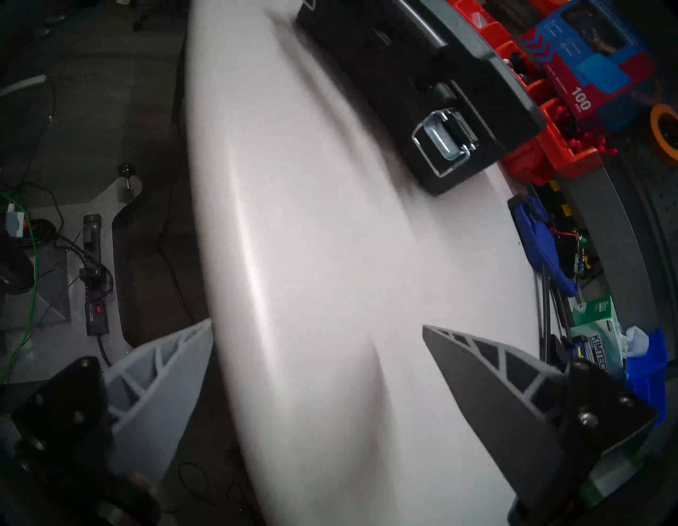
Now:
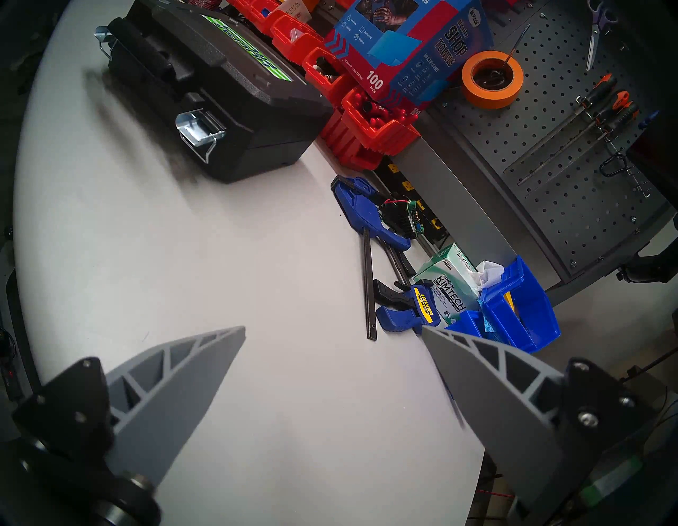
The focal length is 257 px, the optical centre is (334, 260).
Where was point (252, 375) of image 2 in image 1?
[465, 449]
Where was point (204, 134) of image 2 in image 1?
[451, 141]
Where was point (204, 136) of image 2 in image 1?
[452, 145]
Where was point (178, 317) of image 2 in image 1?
[413, 379]
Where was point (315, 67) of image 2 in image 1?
[506, 61]
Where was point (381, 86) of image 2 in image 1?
[588, 108]
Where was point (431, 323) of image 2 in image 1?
hidden
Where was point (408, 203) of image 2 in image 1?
[579, 239]
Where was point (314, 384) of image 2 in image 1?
hidden
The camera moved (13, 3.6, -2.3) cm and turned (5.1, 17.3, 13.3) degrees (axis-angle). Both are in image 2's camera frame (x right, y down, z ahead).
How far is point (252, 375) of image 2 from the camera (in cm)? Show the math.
Same point in image 1: (465, 449)
Lens distortion: too large to triangulate
Estimated depth ≈ 18.6 cm
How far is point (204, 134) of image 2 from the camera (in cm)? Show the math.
Same point in image 1: (451, 141)
Lens distortion: too large to triangulate
Estimated depth ≈ 22.2 cm
